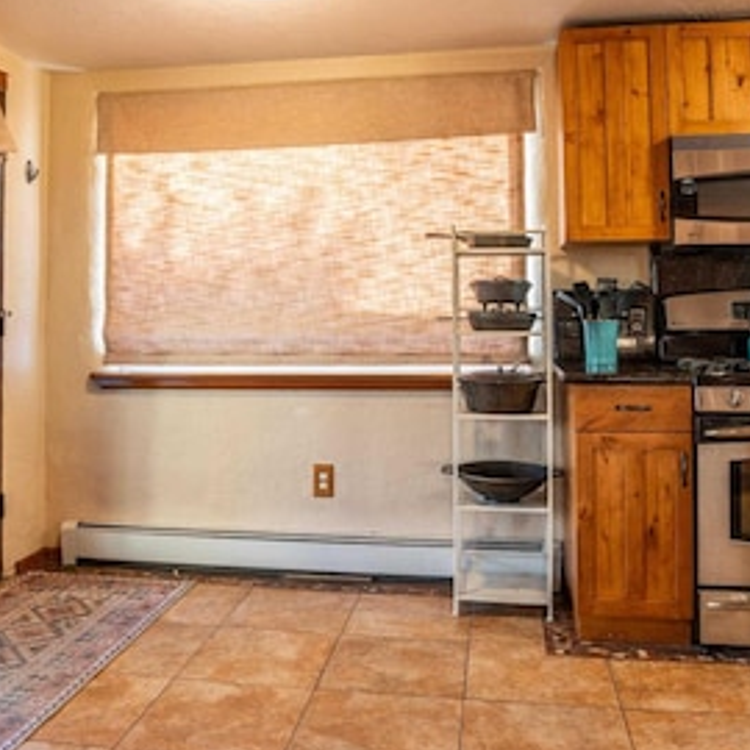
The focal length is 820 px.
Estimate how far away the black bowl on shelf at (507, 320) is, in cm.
297.3
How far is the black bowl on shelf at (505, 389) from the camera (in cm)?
295.3
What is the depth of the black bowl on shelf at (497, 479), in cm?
297.3
